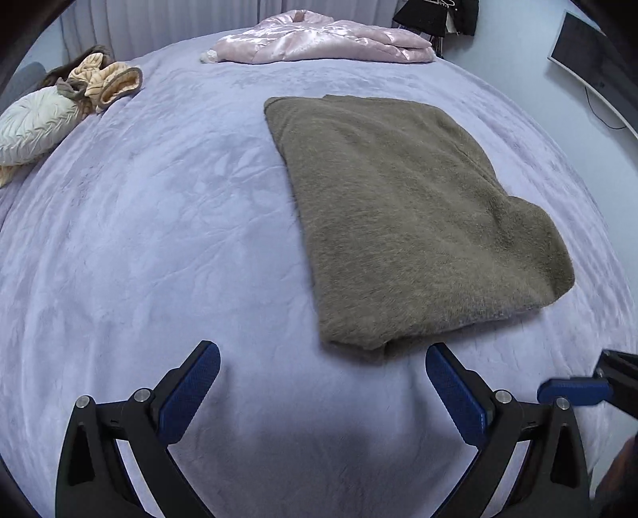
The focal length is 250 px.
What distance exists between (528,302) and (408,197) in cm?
11.8

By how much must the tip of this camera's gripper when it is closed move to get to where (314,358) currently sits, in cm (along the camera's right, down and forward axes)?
(-0.3, 1.3, 0.0)

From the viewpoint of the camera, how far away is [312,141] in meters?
0.186

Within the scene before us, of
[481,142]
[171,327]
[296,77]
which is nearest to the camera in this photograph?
[171,327]

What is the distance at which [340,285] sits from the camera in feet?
0.436

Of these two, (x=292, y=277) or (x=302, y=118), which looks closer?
(x=292, y=277)

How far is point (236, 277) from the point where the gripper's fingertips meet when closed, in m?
0.066

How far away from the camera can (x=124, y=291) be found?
13.9 centimetres

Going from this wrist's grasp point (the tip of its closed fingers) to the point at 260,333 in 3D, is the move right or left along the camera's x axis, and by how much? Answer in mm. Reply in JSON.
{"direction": "left", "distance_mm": 35}

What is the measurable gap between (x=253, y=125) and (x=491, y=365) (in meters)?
0.316

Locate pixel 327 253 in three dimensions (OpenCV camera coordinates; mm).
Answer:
(4, -11, 143)

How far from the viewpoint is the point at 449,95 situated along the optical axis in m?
0.354

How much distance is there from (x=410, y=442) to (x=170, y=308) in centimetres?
16.8

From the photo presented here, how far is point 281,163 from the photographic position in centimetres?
20.6

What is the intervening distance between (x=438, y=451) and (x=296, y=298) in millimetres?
129

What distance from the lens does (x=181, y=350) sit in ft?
0.414

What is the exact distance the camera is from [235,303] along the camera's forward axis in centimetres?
14.4

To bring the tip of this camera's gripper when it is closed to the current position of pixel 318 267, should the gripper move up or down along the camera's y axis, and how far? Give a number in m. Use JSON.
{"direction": "up", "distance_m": 0.037}

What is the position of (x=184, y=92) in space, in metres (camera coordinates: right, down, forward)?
(-0.239, -0.313, 0.296)

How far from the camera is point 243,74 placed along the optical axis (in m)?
0.338

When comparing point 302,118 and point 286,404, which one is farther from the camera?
point 302,118

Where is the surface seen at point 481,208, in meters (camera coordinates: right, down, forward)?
(0.136, -0.053, 0.172)

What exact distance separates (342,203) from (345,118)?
118 mm

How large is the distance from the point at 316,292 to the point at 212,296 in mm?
66

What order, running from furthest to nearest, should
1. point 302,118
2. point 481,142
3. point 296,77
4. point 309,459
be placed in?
point 296,77 > point 481,142 > point 302,118 > point 309,459

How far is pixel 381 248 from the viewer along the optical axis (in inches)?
5.37

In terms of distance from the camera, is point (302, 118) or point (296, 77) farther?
point (296, 77)
